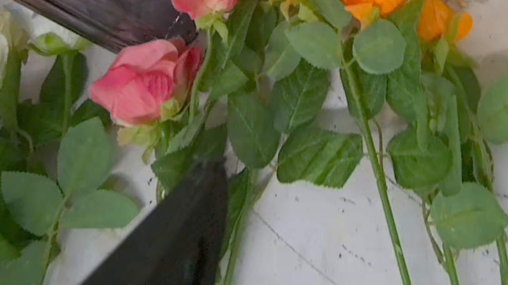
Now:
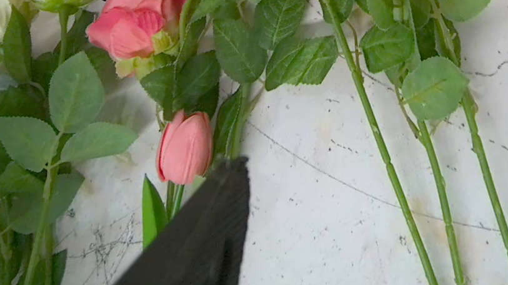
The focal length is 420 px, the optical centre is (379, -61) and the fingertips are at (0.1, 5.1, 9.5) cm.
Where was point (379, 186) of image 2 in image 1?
out of view
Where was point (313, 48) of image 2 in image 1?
[337, 144]
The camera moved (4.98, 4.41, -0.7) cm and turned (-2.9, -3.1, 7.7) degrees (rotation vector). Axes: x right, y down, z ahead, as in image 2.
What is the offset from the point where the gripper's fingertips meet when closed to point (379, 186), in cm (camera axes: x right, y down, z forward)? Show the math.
Same point in image 1: out of view, so can't triangulate
Estimated depth ≈ 27.6 cm
Right of the camera ≈ 0.0 cm
Down from the camera ≈ 15.2 cm
From the fingertips = (right, down, depth) − fingertips = (0.0, 15.2, 27.6) − (0.1, 5.1, 9.5) = (-0.1, 10.1, 18.1) cm
If I closed now, would that point be between the fingertips? no
